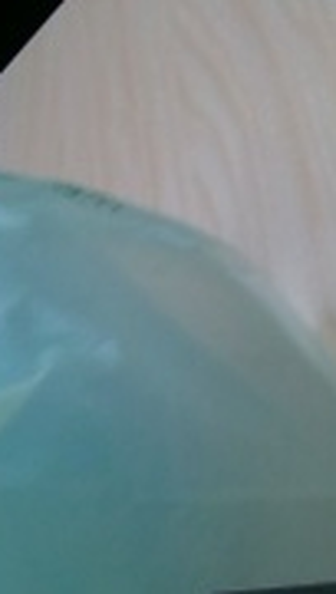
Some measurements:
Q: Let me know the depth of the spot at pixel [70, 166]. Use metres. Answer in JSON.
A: {"answer_m": 0.494}
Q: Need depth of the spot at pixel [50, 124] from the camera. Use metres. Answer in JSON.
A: {"answer_m": 0.544}
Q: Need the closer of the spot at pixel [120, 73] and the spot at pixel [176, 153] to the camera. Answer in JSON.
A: {"answer": "spot at pixel [176, 153]"}
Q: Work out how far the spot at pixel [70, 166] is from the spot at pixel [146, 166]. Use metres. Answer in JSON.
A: {"answer_m": 0.091}
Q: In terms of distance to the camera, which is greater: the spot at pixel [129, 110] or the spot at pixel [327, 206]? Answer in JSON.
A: {"answer": "spot at pixel [129, 110]"}
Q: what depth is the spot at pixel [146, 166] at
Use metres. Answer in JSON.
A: {"answer_m": 0.421}
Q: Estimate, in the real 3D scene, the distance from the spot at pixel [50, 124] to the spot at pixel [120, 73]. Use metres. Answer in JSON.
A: {"answer_m": 0.078}
